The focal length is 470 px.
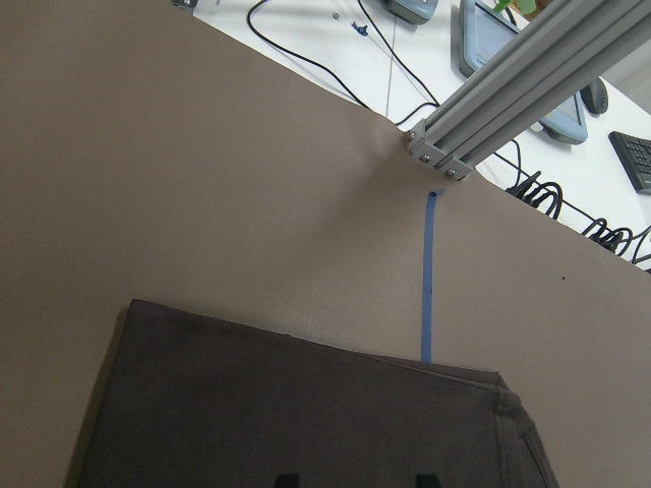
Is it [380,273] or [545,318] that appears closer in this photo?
[380,273]

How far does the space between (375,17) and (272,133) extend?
0.456 m

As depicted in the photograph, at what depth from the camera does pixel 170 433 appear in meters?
0.255

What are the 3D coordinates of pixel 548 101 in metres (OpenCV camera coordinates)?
(0.180, -0.118, 0.382)

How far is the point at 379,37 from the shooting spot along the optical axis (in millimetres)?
717

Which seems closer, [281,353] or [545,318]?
[281,353]

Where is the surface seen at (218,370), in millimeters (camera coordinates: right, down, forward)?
(-64, 74, 282)

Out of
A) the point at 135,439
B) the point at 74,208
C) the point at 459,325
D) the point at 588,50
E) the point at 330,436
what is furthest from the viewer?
the point at 459,325

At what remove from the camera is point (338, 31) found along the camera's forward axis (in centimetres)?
67.0

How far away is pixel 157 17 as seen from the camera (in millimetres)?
373

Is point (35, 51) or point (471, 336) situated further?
point (471, 336)

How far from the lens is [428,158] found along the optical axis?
1.475ft

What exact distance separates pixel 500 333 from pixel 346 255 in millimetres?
166

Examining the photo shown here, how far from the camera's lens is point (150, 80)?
34.5cm

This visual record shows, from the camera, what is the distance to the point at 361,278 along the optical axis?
36.9 centimetres

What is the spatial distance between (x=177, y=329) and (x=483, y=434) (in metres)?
0.246

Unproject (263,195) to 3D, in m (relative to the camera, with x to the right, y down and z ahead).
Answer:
(-0.046, -0.038, 0.354)

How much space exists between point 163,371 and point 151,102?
0.626 ft

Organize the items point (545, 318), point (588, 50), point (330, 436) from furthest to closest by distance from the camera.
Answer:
1. point (545, 318)
2. point (588, 50)
3. point (330, 436)

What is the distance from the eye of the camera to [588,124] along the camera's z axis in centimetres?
96.6

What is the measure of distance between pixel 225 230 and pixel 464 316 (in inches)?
8.61

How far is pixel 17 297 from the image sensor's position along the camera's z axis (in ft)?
0.809

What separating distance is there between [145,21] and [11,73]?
0.113 m
